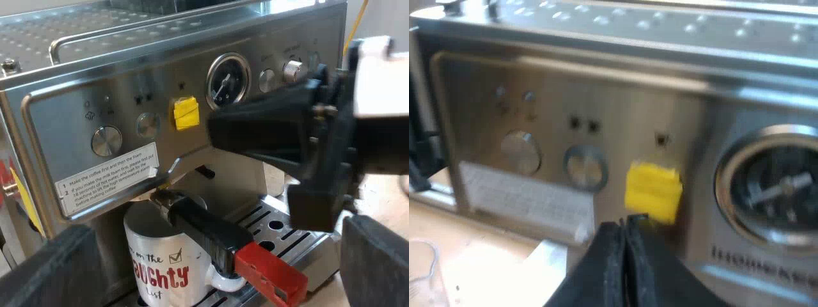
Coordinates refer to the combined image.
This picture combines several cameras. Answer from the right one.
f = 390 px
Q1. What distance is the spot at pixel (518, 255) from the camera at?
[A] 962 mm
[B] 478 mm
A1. B

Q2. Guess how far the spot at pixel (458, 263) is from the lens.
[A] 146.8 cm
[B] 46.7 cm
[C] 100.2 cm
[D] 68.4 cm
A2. B

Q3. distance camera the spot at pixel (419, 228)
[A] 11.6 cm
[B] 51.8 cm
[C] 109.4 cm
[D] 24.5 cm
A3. B

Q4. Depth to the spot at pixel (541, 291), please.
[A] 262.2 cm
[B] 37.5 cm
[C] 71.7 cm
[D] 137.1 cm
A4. B

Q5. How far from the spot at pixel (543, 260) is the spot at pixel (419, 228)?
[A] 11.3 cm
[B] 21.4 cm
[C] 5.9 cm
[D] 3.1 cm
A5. B

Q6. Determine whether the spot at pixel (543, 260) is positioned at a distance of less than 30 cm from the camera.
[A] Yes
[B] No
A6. B

